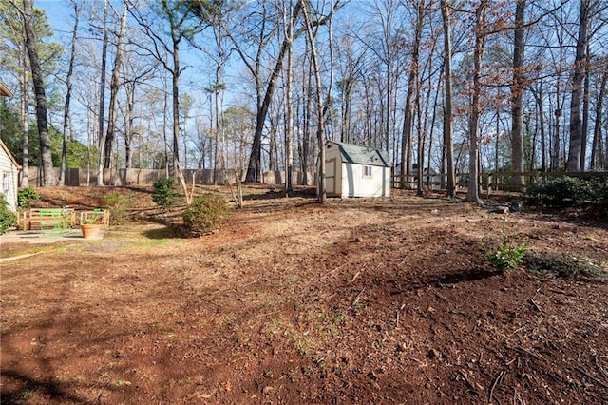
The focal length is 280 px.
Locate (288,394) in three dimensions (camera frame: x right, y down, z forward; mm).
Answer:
(-122, 1484, 2158)

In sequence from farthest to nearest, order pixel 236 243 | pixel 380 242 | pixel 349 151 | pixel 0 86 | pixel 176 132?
pixel 176 132 → pixel 349 151 → pixel 0 86 → pixel 236 243 → pixel 380 242

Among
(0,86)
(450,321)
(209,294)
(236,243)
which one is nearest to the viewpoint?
(450,321)

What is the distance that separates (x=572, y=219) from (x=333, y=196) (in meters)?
9.03

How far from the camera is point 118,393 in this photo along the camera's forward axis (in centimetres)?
214

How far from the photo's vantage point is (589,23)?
11812 mm

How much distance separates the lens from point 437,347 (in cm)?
251

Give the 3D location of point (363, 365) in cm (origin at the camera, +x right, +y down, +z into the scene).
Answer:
(52, 141, 242)

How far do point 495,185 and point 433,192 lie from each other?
423 centimetres

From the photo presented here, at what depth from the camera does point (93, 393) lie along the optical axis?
2.12 metres

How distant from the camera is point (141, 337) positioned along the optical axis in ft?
9.38

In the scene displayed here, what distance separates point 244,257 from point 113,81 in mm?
17822

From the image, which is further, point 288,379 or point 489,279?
point 489,279

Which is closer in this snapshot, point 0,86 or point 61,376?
point 61,376

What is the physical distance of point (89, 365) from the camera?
241 cm

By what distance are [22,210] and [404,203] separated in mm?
14610

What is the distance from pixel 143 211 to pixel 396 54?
60.7ft

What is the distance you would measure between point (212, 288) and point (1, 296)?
2572 mm

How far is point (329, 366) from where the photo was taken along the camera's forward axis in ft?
7.99

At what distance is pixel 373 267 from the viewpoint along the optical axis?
14.1 feet

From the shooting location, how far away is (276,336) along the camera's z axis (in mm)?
2906

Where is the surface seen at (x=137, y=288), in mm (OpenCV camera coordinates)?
(-2512, 1296, 4195)
